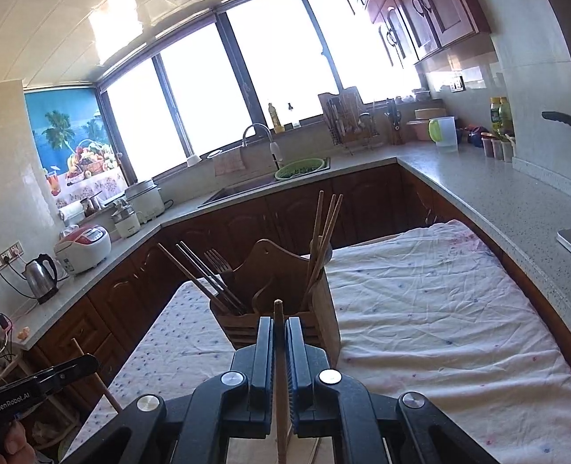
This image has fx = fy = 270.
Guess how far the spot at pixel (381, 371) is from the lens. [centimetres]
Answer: 31.1 centimetres
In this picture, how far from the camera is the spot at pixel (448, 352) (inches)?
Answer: 11.4 inches
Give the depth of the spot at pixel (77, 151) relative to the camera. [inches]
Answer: 66.4 inches
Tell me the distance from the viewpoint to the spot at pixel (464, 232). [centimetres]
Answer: 53.4 centimetres
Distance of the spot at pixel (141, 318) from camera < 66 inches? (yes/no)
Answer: Yes
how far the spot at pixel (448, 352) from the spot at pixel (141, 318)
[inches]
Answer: 55.8 inches
